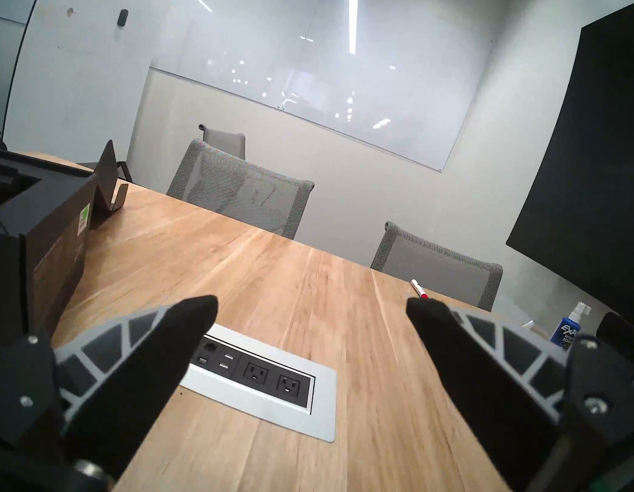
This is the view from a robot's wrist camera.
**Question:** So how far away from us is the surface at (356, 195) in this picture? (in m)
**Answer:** 2.52 m.

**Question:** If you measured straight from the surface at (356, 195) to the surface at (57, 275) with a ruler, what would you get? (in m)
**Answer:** My estimate is 2.39 m.

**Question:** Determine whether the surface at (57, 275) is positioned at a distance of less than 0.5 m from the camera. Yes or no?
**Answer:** Yes

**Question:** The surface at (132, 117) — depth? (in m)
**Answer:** Maybe 2.29 m.

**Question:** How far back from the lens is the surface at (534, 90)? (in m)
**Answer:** Roughly 1.35 m.

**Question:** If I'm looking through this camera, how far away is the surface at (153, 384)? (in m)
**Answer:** I'd estimate 0.07 m.

